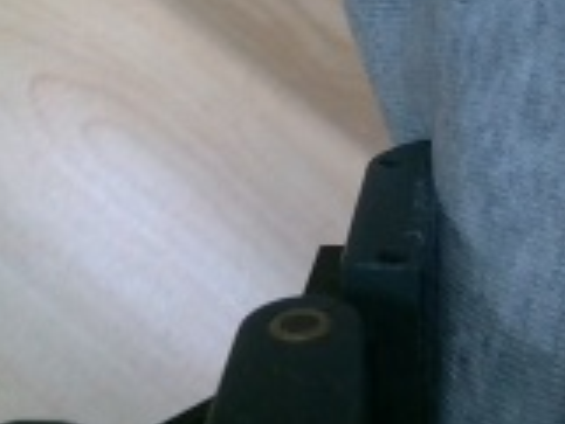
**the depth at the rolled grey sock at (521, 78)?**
about 0.08 m

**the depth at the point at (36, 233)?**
about 0.24 m

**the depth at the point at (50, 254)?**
about 0.24 m

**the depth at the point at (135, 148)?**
about 0.24 m

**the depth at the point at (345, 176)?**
about 0.22 m

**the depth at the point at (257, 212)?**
about 0.23 m

